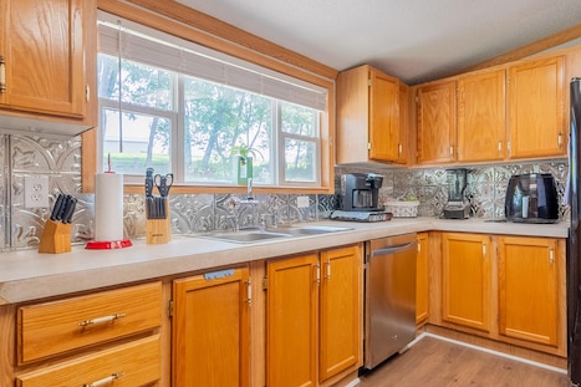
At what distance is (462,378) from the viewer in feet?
7.27

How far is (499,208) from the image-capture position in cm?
310

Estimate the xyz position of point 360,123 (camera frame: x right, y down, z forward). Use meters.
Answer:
(0.55, -0.54, 2.89)

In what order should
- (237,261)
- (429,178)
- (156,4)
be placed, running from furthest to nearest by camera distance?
1. (429,178)
2. (156,4)
3. (237,261)

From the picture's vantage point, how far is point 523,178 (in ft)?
8.74

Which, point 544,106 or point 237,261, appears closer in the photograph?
point 237,261

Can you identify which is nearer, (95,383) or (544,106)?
(95,383)

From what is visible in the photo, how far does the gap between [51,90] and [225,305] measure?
1.01m

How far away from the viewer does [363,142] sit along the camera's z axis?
285cm

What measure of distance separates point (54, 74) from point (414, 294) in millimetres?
2444

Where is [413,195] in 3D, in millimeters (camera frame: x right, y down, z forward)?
(1219, 28, 3602)

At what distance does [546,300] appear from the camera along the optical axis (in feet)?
7.66

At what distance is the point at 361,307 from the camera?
7.19 ft

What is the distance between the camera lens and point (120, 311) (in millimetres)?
1151

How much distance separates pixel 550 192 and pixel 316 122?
178 centimetres

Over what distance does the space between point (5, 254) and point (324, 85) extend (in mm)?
2299

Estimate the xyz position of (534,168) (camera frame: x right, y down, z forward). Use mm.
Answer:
(1973, -198, 2935)

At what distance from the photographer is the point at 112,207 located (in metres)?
1.54

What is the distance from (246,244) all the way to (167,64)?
3.50ft

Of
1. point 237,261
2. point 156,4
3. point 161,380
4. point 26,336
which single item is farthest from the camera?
point 156,4

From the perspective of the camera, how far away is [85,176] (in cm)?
163

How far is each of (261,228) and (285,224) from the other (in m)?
0.24

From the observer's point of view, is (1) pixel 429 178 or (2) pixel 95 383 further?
(1) pixel 429 178
